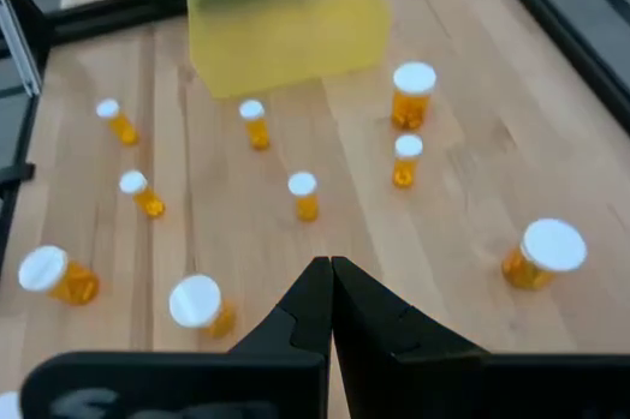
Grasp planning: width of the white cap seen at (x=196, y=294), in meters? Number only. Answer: 0.045
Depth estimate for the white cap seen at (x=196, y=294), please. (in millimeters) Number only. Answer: 329
